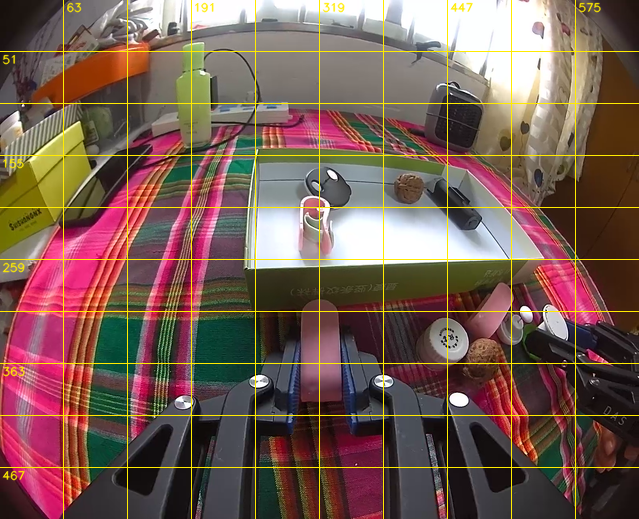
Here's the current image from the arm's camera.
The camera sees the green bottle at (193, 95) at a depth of 0.226 meters.
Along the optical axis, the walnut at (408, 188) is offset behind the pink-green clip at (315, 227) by 0.039 meters.
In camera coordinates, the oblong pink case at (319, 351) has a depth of 0.102 meters.
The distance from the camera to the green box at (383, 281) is 0.128 meters.
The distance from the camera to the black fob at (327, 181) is 0.193 meters.
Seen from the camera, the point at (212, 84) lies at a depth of 0.300 meters.
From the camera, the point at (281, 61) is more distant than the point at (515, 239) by 0.226 meters.
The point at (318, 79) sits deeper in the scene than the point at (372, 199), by 0.238 meters.
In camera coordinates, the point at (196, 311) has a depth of 0.131 meters.
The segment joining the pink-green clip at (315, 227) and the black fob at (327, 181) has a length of 0.051 meters.
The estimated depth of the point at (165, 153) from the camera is 0.264 meters.
